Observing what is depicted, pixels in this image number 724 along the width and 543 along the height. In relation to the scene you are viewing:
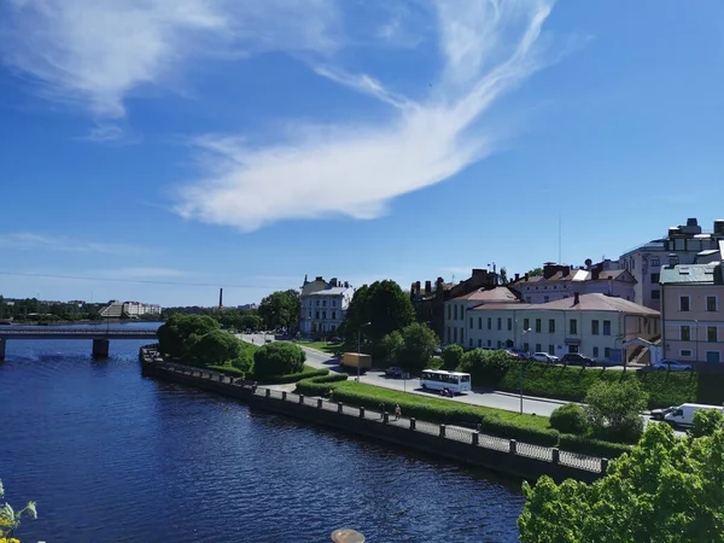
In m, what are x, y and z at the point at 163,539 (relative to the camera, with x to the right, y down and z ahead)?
(-9.41, 12.72, 25.30)

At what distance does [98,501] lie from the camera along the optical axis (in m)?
29.9

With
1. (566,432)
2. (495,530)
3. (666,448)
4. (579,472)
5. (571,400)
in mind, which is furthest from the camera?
(571,400)

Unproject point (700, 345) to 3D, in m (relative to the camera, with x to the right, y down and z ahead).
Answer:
(34.50, 7.56, 54.41)

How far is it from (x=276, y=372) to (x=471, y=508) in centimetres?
4324

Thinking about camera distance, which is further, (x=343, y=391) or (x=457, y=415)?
(x=343, y=391)

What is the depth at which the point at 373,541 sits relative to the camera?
25547mm

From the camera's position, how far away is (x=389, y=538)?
25906 mm

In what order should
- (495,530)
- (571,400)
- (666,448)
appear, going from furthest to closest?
(571,400) > (495,530) > (666,448)

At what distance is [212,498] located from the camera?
3042cm

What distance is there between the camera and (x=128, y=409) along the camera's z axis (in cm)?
5606

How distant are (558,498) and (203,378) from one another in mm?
66150

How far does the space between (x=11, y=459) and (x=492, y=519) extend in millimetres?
32757

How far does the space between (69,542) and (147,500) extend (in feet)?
18.2

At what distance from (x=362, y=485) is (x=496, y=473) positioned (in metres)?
9.20

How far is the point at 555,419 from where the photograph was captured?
39.7m

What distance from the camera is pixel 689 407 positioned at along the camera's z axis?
40156mm

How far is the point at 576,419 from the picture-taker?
38719mm

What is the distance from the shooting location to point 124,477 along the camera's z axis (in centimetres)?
3400

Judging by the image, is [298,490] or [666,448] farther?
[298,490]

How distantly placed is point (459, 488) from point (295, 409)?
24.6m

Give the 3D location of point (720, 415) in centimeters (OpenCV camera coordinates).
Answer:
(904, 363, 1345)
